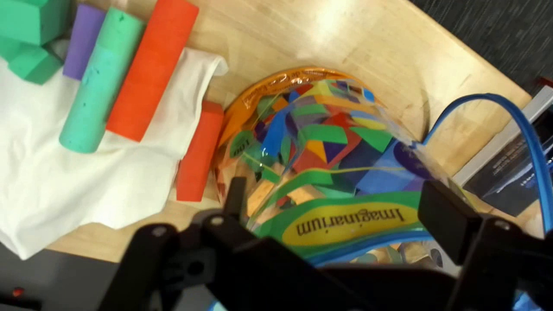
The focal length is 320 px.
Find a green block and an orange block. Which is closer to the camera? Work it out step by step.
Green block: pixel (35, 64), depth ≈ 31.7 cm
Orange block: pixel (192, 172), depth ≈ 43.0 cm
Compare the depths: 31.7 < 43.0
Closer: green block
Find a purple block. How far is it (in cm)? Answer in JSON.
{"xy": [91, 15], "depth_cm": 31.2}
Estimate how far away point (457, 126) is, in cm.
52.0
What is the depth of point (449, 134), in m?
0.53
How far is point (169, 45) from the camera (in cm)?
30.1
